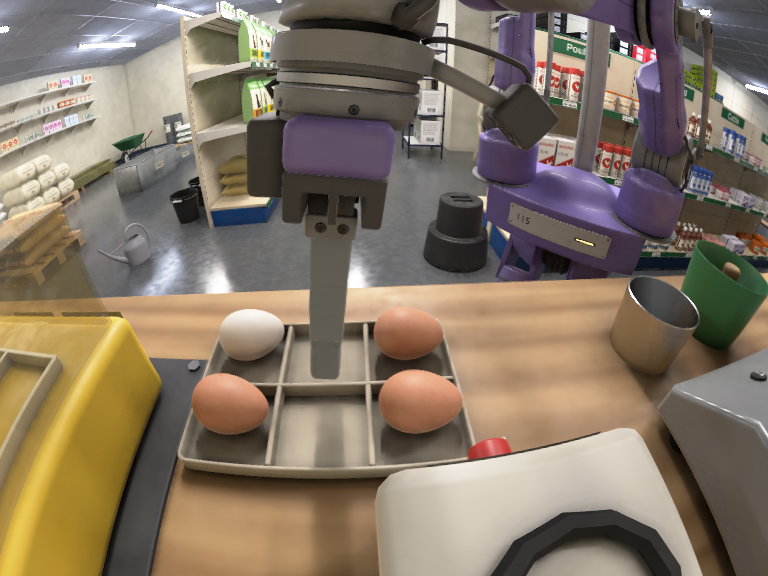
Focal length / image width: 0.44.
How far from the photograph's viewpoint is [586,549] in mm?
74

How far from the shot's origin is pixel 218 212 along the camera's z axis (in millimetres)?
2531

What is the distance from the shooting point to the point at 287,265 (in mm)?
2085

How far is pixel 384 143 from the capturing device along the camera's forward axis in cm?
10.9

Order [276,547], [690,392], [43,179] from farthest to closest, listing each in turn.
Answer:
[43,179] → [690,392] → [276,547]

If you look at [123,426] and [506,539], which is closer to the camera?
[506,539]

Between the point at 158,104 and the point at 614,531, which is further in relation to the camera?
the point at 158,104

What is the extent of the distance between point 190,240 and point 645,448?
2.887m

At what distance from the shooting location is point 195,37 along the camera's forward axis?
1.829 m

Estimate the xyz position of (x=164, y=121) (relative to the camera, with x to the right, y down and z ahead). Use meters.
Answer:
(-5.231, -3.968, 6.267)

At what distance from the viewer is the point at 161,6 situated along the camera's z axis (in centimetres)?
311.5

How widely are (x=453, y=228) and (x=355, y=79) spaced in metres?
1.890

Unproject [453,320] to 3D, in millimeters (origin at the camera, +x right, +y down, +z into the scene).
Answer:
(67, 31, 322)

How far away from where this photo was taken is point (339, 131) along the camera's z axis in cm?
10.6

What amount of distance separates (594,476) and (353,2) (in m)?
0.186

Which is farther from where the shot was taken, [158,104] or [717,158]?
[158,104]

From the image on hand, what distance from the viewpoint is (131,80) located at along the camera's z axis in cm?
570.3

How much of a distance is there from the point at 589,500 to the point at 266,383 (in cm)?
21.9

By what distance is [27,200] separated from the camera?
287.7cm

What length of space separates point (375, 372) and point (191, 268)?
223.5cm

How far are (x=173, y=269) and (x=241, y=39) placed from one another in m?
1.719

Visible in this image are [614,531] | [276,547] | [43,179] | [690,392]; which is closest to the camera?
[614,531]

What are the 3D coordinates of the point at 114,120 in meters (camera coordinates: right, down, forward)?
(-6.400, -3.978, 5.603)
